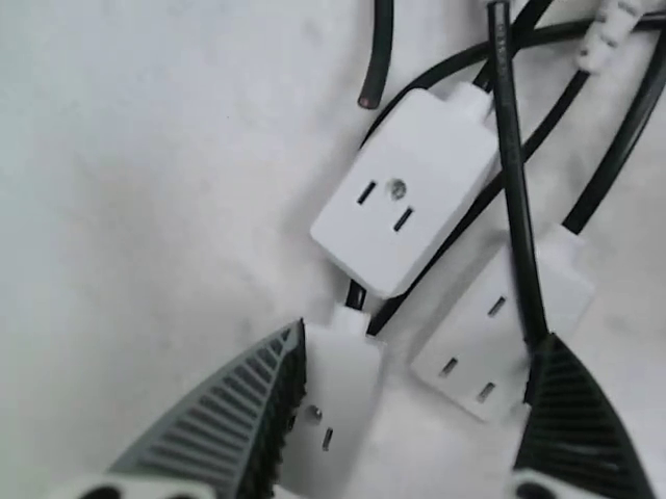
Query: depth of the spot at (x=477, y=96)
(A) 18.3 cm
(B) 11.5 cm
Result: (B) 11.5 cm
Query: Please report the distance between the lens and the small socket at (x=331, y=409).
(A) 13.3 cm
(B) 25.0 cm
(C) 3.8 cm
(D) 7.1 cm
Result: (A) 13.3 cm
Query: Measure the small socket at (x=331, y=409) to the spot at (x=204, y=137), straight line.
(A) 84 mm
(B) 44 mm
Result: (A) 84 mm
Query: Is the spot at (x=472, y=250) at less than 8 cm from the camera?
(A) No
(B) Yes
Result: (A) No
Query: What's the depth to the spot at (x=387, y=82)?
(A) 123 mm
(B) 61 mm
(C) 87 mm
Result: (A) 123 mm
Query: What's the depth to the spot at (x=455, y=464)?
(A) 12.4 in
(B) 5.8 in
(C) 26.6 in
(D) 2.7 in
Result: (B) 5.8 in
